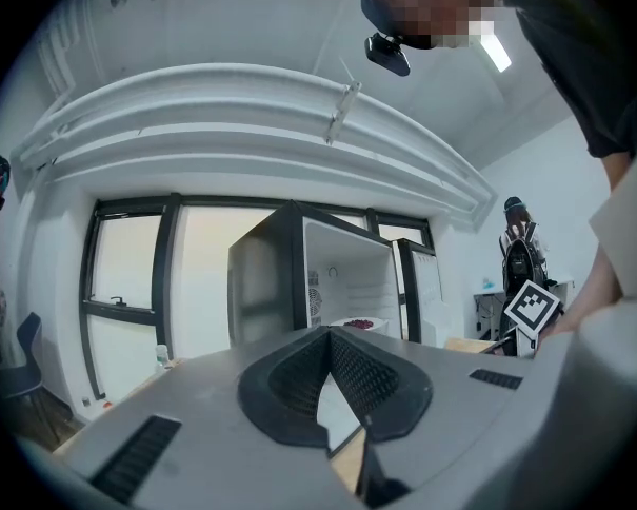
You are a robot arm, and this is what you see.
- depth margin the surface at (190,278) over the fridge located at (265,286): 69.1 cm
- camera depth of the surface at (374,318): 49.5 cm
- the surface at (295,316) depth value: 19.6 cm
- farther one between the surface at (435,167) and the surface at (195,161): the surface at (435,167)
